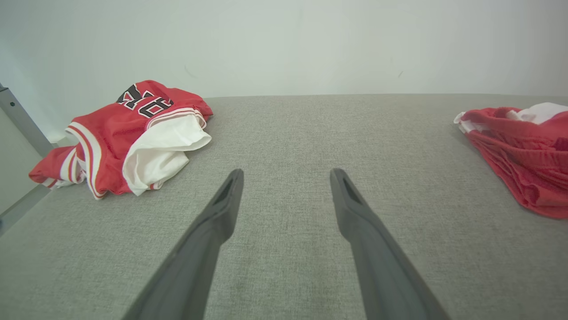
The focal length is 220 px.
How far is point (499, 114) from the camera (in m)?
0.234
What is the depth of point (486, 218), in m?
0.183
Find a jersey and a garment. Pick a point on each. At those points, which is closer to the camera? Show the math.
Jersey: at (132, 133), depth ≈ 26.9 cm
Garment: at (524, 151), depth ≈ 19.3 cm
Comparison: 19.3 < 26.9
Closer to the camera: garment
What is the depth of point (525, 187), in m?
0.192
